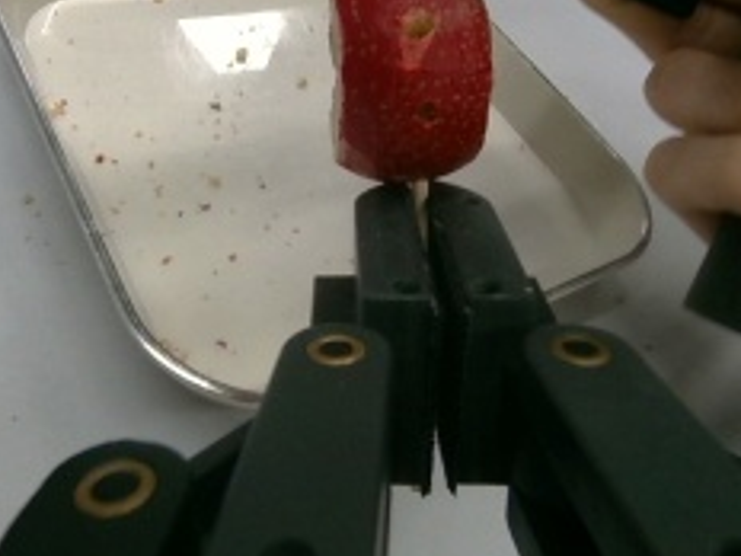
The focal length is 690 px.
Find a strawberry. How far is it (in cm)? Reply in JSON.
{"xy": [407, 7], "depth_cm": 8.3}
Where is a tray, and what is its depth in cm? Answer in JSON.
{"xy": [164, 20], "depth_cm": 20.6}
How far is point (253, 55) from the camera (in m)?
0.207
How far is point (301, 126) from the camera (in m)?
0.194
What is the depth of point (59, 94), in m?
0.173
